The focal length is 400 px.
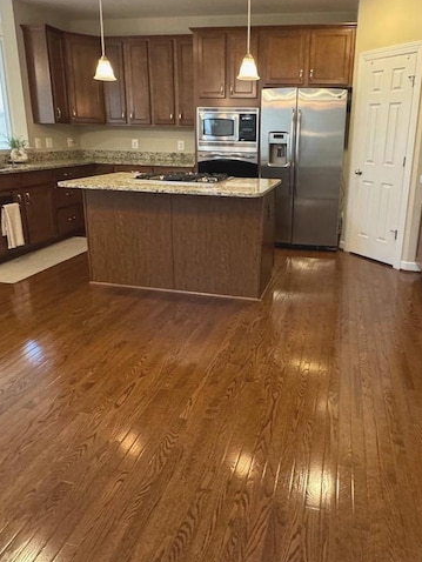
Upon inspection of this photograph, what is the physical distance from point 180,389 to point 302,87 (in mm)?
3557

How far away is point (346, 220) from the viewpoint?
449 cm

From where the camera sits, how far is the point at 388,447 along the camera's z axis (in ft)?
5.84

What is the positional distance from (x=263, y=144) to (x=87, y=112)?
8.31 ft

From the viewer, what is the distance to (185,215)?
3.25m

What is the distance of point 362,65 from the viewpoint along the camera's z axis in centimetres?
383

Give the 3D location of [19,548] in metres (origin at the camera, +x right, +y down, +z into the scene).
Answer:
(-0.60, 0.86, 1.50)

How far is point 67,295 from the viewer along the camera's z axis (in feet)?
11.6

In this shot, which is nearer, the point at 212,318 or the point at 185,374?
the point at 185,374

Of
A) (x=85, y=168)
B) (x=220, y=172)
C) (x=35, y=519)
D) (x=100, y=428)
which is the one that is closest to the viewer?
(x=35, y=519)

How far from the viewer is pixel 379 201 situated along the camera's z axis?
398cm

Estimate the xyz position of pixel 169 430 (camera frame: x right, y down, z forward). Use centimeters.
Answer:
(-17, 68, 197)

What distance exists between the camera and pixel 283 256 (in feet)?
14.5

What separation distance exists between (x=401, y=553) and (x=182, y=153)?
518 cm

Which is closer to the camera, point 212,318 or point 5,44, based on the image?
point 212,318

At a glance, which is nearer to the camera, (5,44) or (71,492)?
(71,492)

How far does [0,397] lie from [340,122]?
3.83m

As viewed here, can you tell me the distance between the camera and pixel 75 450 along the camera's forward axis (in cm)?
190

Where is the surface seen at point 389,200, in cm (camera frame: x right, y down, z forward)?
(187, -85, 386)

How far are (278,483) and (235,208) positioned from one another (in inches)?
78.7

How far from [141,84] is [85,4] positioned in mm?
1104

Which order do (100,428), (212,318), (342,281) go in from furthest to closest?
(342,281) > (212,318) > (100,428)

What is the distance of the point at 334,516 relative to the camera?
1.50m
